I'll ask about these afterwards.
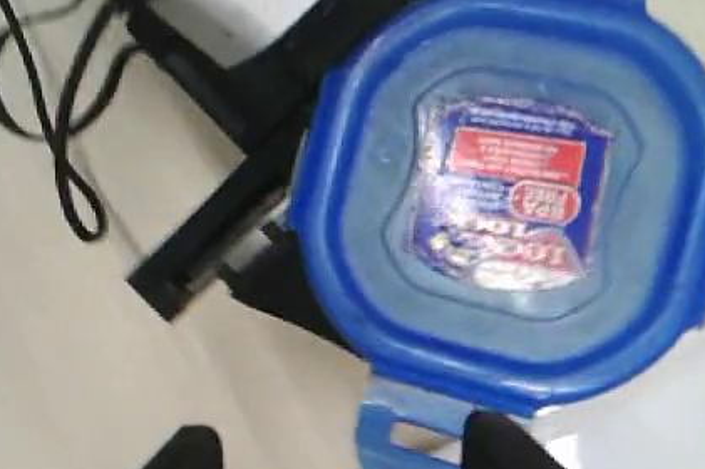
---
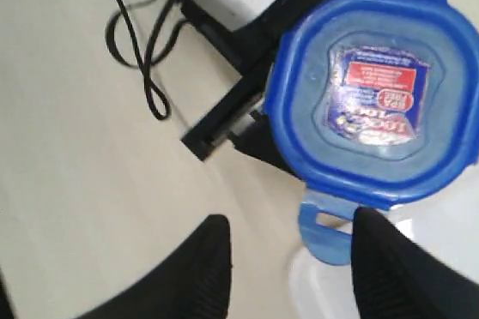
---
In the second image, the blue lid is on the right.
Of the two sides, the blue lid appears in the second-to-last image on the right.
